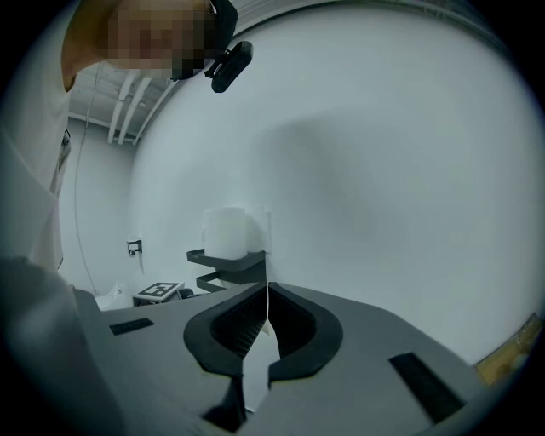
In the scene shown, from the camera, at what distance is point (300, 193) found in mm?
245

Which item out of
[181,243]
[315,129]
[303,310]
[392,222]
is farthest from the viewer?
[181,243]

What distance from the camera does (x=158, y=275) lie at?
545 millimetres

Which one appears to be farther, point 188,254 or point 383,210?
point 188,254

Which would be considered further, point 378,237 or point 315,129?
point 315,129

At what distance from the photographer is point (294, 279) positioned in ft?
0.795

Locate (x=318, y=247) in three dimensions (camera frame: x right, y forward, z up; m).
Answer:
(0.086, 0.226, -0.054)

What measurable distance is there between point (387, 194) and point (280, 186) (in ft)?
0.665

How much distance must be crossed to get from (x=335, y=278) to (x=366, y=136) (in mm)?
275

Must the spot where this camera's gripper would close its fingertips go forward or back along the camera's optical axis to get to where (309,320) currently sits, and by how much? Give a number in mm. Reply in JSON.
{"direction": "back", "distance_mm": 49}

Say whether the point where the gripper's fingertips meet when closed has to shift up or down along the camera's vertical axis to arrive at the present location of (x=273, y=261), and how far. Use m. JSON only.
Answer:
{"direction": "down", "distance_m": 0.040}

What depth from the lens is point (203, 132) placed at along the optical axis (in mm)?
399

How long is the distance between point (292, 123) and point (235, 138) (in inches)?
6.56

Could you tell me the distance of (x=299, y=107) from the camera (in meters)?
0.249

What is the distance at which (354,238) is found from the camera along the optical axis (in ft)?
0.655

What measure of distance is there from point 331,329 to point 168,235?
0.648m

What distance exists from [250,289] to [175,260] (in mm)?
528

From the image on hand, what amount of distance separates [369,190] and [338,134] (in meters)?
0.125

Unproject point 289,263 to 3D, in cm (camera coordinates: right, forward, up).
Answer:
(3.5, 24.8, -9.2)

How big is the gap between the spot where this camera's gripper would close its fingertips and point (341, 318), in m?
0.069

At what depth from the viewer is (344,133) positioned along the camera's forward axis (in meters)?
0.208

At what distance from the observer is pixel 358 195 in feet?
0.655

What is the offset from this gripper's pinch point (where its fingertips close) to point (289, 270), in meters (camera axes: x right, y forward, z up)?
(0.041, 0.142, -0.053)

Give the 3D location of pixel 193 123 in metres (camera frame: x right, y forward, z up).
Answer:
(-0.354, 0.449, 0.423)

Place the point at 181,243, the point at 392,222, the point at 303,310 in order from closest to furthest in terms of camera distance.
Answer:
1. the point at 303,310
2. the point at 392,222
3. the point at 181,243

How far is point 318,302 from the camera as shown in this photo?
6.8 cm

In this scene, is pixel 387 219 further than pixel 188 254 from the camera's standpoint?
No
